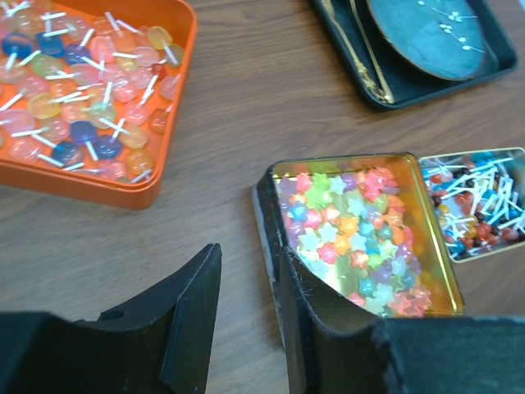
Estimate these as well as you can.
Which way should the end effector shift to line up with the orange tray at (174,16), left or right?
left
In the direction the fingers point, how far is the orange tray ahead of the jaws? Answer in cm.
24.7 centimetres
